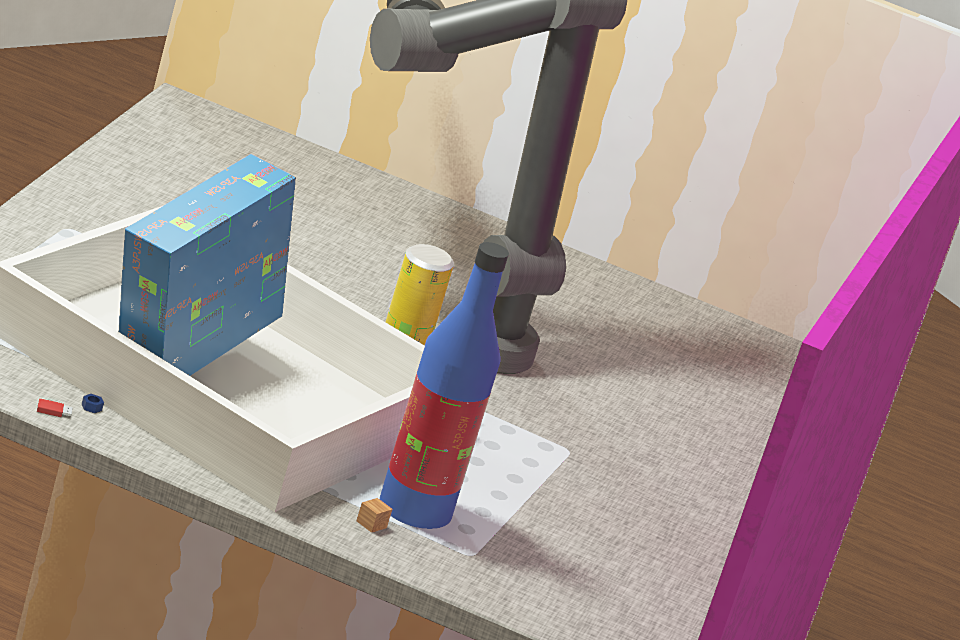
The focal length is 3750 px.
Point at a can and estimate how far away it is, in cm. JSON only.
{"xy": [420, 291], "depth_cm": 397.7}
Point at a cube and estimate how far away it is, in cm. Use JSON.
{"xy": [374, 515], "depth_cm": 371.2}
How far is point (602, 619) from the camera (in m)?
3.692
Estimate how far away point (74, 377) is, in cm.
381.4
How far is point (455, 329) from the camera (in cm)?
366.9
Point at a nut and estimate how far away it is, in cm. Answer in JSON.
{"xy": [92, 403], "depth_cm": 377.5}
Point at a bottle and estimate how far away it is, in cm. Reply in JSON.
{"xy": [447, 403], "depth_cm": 368.6}
